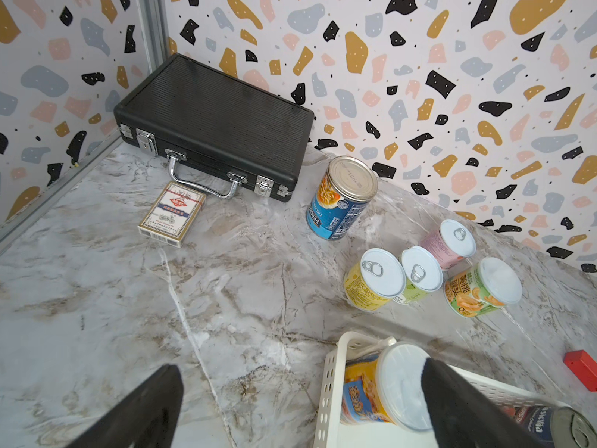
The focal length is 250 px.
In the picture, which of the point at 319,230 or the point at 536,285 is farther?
the point at 536,285

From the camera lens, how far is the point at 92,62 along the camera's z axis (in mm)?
414

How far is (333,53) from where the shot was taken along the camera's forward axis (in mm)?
461

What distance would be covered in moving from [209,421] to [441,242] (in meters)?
0.437

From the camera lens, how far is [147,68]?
528 millimetres

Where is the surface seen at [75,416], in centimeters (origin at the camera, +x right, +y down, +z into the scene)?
(-22.3, 18.0, 24.8)

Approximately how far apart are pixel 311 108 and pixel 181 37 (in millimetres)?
282

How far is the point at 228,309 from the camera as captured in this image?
0.341 metres

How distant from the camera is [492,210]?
600mm

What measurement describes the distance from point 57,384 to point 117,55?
476 mm

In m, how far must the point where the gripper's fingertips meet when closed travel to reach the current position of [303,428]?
0.265

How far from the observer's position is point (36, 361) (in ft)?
0.859

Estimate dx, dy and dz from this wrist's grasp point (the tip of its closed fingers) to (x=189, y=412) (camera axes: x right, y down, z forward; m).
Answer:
(-0.122, 0.142, 0.179)

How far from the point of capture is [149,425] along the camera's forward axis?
0.075 m

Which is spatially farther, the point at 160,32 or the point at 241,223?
the point at 160,32

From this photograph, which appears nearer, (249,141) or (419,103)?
(249,141)

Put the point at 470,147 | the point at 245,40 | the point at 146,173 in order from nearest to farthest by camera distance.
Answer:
the point at 146,173, the point at 245,40, the point at 470,147

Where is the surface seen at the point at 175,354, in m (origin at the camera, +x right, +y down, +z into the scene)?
(-0.147, 0.146, 0.298)

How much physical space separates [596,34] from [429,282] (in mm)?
404

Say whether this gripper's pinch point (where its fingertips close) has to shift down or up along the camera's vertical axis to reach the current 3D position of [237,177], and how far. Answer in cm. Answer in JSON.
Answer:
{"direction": "up", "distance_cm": 12.6}

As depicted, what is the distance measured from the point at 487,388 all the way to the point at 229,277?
374 millimetres

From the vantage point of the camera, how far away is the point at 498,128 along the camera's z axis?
18.83 inches

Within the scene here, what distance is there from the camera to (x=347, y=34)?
0.437 metres

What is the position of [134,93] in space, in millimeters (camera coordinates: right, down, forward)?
(-259, -192, 409)

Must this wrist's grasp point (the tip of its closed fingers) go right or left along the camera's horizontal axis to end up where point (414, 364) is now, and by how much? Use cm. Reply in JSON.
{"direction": "right", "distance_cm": 10.2}

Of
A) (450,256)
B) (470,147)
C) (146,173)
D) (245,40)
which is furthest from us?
(470,147)

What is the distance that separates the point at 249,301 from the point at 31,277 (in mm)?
255
